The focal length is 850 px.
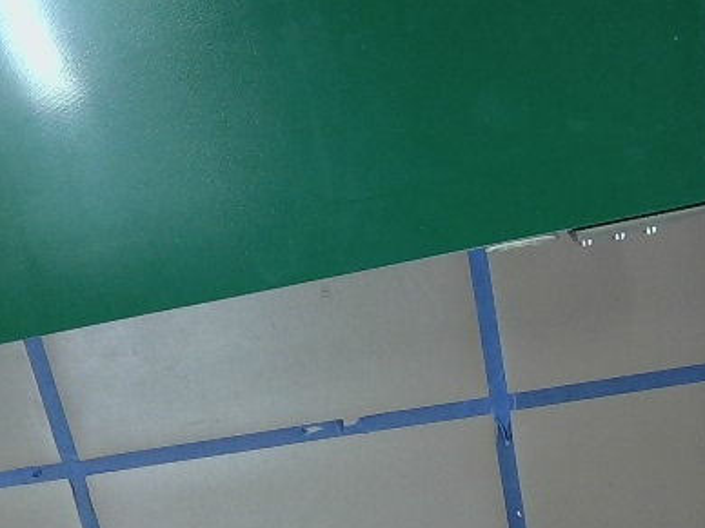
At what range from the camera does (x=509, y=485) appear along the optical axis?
0.468m

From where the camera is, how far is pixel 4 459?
499 millimetres

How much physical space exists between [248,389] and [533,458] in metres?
0.164

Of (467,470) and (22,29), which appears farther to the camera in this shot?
(467,470)

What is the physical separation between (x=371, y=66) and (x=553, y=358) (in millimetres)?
189

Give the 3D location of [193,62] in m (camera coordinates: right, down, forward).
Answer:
(-0.066, -0.084, 0.368)

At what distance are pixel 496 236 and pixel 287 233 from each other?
0.091 metres

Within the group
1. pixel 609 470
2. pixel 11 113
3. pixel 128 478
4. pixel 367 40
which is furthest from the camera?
pixel 128 478

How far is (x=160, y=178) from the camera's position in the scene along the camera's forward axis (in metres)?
0.379

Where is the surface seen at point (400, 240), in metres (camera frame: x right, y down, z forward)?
(0.021, -0.010, 0.369)

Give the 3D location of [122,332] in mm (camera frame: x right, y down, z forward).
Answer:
(-124, 38, 473)

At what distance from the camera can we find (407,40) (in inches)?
13.99

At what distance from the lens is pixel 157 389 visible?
479mm

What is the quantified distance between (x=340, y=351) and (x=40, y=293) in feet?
0.499

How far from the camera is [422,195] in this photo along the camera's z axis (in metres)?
0.365

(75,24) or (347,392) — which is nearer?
(75,24)

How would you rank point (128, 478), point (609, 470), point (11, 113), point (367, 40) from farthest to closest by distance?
point (128, 478)
point (609, 470)
point (11, 113)
point (367, 40)

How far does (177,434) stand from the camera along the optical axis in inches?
19.04

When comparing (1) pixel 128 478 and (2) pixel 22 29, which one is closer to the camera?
(2) pixel 22 29

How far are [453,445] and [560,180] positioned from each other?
17.9 cm

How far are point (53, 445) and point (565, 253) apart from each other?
0.307m

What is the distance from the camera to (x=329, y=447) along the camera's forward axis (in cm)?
47.5

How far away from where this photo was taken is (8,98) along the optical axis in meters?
0.381
